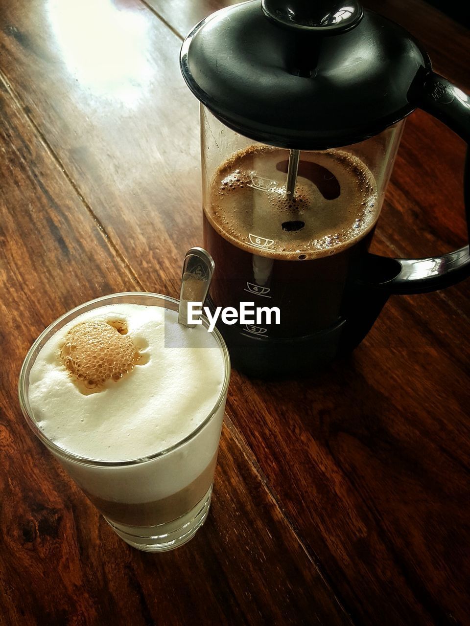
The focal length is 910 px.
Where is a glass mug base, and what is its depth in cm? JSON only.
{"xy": [165, 531], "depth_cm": 43.1}
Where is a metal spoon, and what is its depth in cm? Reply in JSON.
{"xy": [194, 281], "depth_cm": 41.2}
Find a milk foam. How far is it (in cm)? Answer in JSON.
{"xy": [134, 395], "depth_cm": 38.3}
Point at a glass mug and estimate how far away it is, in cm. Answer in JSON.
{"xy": [152, 478], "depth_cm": 37.8}
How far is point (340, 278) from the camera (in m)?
0.451
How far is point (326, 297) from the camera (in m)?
0.456
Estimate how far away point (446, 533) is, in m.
0.438
